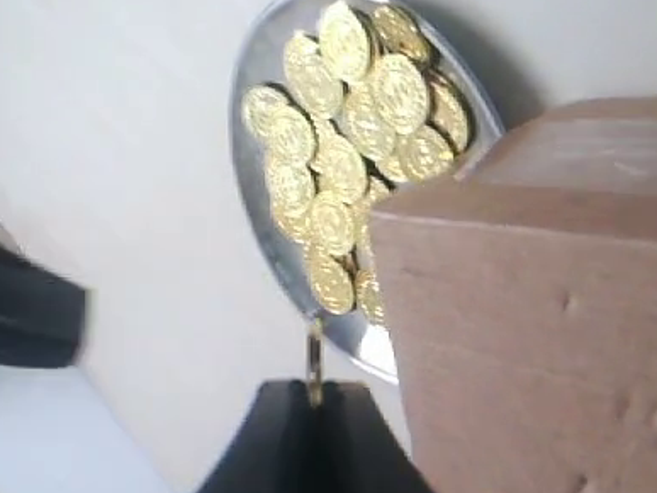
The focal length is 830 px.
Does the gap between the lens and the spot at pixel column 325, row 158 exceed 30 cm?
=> yes
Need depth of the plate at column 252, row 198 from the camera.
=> 46.5 cm
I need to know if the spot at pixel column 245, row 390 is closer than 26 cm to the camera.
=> no
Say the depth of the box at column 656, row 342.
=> 17.8 cm
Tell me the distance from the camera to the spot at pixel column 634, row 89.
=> 27.8 cm
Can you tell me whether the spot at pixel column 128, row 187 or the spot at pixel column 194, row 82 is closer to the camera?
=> the spot at pixel column 194, row 82
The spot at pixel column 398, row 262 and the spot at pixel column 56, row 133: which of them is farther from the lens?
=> the spot at pixel column 56, row 133
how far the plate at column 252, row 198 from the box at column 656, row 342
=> 31.1 cm
